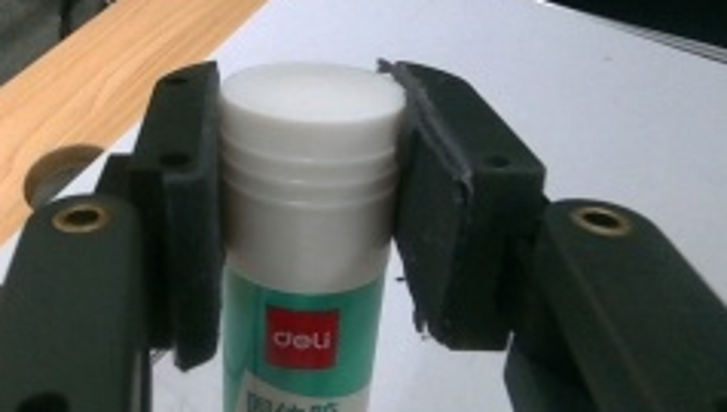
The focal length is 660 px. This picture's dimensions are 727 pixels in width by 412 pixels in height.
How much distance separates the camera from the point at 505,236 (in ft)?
0.275

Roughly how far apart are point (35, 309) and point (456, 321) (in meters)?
0.051

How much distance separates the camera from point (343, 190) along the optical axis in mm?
95

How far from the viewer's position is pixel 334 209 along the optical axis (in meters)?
0.095

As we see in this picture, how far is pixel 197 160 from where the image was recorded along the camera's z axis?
0.077 m

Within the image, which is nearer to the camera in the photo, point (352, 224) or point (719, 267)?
point (352, 224)

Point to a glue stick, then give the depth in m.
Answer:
(300, 321), 0.100 m

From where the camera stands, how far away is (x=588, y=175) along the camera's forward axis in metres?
0.329

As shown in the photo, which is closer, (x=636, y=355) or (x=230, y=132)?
(x=636, y=355)

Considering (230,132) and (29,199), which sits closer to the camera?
(230,132)

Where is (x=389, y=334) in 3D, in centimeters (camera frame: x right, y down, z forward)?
(0.9, 4.9, 26.3)

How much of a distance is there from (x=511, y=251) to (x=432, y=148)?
0.017 metres

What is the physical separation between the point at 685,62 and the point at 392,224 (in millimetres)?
345

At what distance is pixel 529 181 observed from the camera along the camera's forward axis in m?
0.082

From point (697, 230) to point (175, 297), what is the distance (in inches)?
11.43

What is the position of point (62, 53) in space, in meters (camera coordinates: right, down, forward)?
(-0.180, -0.092, 0.371)

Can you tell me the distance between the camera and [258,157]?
0.301 ft

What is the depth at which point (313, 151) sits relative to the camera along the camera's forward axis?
0.091 meters
